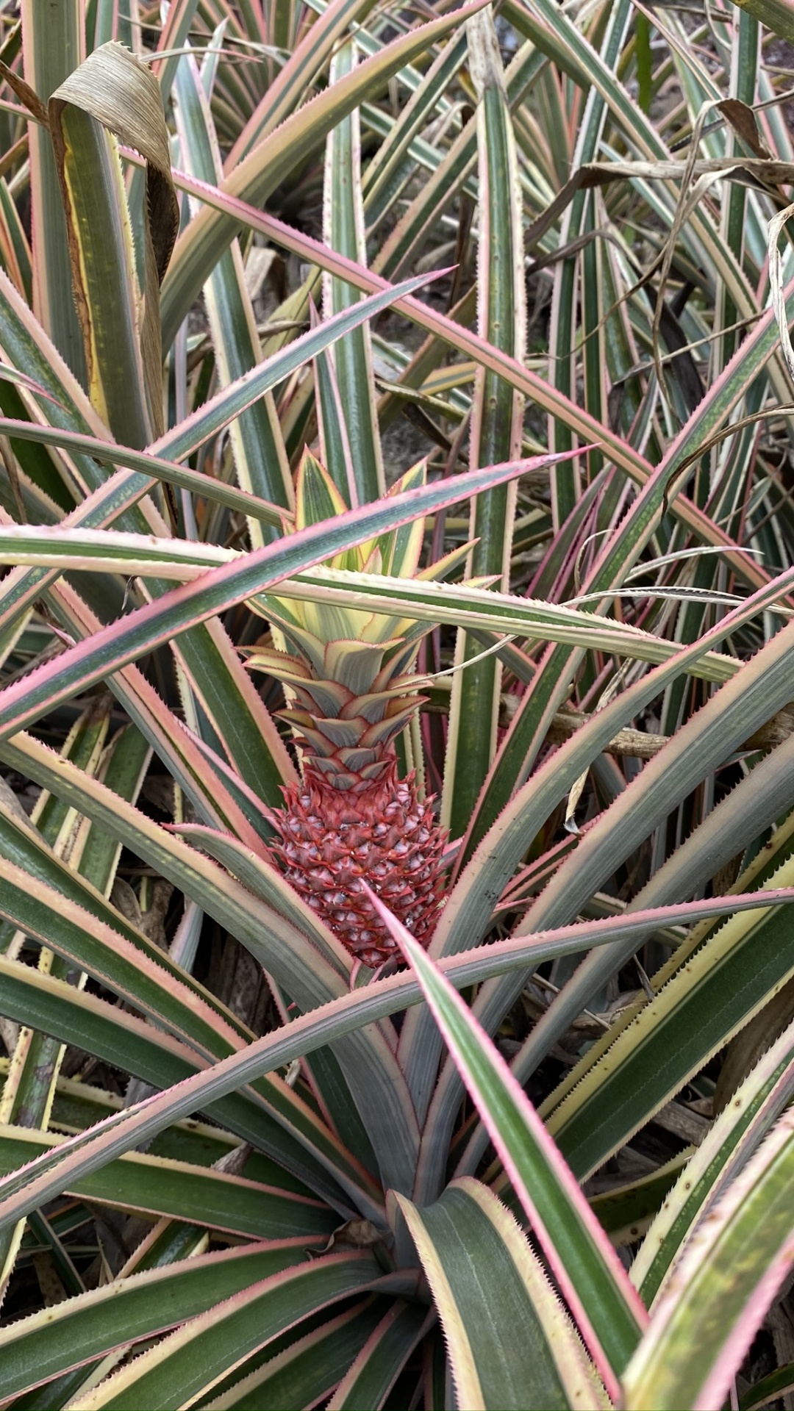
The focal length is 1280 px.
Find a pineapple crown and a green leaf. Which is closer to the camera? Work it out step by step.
Pineapple crown: pixel (349, 642), depth ≈ 67.4 cm
Green leaf: pixel (536, 1176), depth ≈ 50.2 cm
Depths: 50.2 < 67.4
Closer: green leaf
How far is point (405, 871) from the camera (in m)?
0.764
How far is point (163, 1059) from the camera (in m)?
0.801
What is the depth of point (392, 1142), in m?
0.787
